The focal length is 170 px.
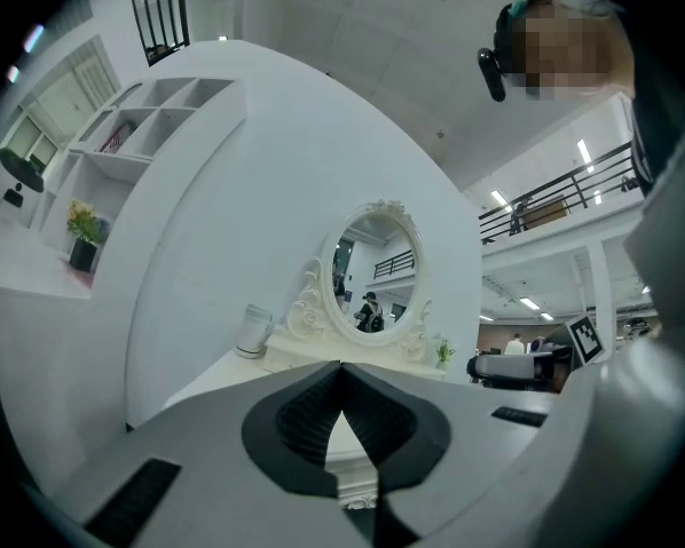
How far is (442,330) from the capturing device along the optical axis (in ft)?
2.873

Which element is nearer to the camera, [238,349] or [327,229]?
[238,349]

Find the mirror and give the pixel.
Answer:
[371, 280]

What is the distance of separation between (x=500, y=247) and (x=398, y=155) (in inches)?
126.16

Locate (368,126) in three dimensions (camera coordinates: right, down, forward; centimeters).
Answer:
(19.1, -109.7, 104.0)

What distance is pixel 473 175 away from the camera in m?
3.658

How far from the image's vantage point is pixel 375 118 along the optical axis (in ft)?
3.590

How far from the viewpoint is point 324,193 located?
0.817 metres

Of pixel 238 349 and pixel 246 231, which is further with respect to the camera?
pixel 246 231

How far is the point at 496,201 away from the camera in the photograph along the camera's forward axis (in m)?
4.273

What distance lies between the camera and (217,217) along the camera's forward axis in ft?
2.087

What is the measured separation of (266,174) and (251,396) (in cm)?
93.3

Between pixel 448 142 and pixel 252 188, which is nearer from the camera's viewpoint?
pixel 252 188

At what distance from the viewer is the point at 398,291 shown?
84.1cm

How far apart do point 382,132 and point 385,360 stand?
151.4cm

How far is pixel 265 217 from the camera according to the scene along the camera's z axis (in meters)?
0.705

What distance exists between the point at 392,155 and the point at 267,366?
54.50 inches

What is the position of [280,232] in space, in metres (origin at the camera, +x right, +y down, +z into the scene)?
(-0.271, -0.179, 0.715)
